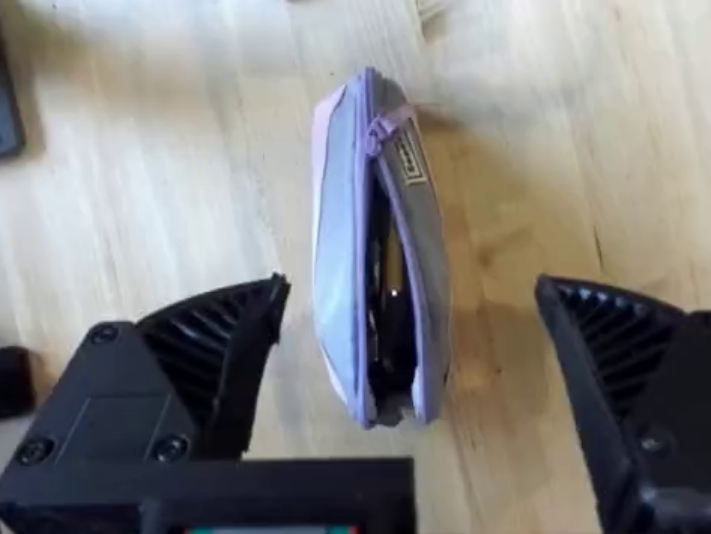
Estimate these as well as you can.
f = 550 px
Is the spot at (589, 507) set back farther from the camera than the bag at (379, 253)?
yes

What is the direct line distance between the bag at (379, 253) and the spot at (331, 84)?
16.1 cm

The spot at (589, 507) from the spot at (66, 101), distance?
47.3 cm

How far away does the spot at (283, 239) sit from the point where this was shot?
39.9 cm

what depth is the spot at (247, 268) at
39.9 cm

